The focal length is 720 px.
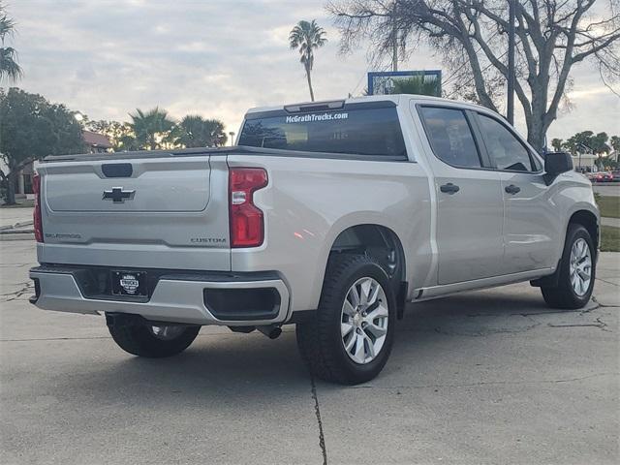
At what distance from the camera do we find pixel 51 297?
476 centimetres

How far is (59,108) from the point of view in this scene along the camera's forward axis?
157ft

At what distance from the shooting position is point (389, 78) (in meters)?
20.2

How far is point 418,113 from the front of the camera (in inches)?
225

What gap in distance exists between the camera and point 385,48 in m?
22.8

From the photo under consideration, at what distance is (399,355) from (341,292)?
4.53 feet

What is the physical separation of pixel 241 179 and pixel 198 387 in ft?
5.39

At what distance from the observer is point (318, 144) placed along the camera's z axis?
5.99 m

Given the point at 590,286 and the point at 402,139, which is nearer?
the point at 402,139

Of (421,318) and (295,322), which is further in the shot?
(421,318)

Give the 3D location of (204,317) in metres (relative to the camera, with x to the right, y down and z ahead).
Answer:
(-0.60, 0.49, 4.13)

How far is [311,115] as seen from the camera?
609 centimetres

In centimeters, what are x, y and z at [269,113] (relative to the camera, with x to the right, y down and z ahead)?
(-36, -105, 639)

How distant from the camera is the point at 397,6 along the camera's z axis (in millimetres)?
22531

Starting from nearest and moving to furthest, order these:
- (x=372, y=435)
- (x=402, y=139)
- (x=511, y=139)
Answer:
(x=372, y=435) → (x=402, y=139) → (x=511, y=139)

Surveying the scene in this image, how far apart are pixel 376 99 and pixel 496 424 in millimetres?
2801

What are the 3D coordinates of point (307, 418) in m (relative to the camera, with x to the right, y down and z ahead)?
(-0.01, 1.09, 4.20)

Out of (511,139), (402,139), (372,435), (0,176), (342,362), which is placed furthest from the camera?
(0,176)

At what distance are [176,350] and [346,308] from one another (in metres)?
1.82

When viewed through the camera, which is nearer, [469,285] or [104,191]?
[104,191]

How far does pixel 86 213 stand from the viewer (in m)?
4.67

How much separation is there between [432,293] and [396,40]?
18606 millimetres

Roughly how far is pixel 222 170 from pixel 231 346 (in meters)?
2.49
